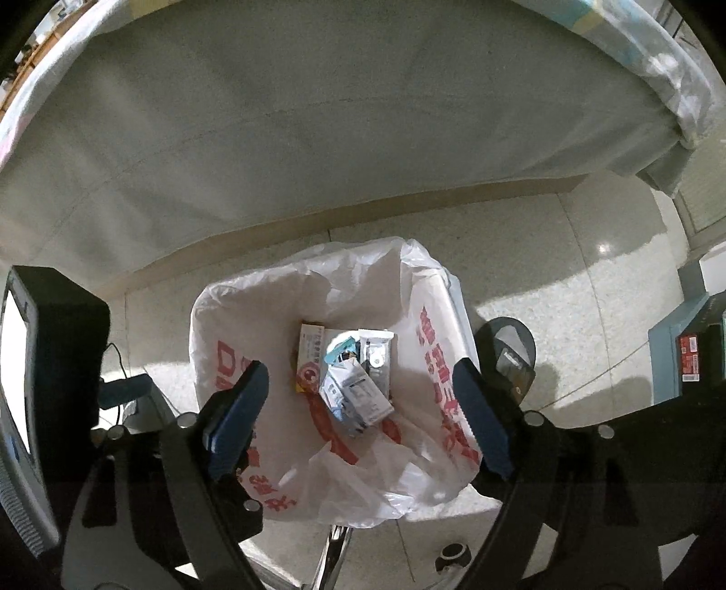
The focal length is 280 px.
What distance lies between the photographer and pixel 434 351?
0.849 feet

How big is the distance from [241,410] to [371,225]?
1.383 ft

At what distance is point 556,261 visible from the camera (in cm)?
44.9

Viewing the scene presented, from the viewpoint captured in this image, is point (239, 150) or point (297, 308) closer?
point (239, 150)

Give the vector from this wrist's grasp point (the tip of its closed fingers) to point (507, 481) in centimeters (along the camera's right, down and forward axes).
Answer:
(3.9, 1.7, -7.2)

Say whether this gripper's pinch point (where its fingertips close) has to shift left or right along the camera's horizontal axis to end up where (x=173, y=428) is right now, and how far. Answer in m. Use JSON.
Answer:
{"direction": "left", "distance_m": 0.059}

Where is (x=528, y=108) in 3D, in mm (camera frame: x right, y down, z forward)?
(129, -143, 155)

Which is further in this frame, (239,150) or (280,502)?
(280,502)

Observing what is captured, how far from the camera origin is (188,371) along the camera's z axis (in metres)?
0.430

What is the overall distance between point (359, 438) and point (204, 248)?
1.239ft

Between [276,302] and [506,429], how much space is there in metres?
0.244

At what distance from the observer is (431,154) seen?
20.8 centimetres

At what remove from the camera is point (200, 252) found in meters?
0.416

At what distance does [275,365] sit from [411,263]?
23.4 cm

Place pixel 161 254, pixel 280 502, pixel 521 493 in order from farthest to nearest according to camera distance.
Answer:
1. pixel 161 254
2. pixel 280 502
3. pixel 521 493

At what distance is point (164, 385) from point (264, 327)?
32.4 centimetres

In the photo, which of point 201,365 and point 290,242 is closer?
point 201,365

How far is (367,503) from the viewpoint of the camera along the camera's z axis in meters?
0.179

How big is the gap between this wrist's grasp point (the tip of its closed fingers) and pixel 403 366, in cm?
24.8

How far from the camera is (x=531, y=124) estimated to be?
0.176m

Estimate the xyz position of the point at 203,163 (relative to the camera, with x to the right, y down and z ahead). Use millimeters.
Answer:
(-109, -87, 153)

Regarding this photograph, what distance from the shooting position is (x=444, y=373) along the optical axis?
0.798ft

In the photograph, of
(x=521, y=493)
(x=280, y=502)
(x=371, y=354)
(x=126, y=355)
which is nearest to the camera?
(x=521, y=493)

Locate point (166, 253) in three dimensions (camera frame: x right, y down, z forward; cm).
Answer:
(-21.9, -4.2, 25.3)

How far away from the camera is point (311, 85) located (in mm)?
117

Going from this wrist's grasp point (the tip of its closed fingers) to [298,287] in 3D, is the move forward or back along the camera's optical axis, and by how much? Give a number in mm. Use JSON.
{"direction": "forward", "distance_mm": 120}

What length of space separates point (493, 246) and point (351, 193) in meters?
0.322
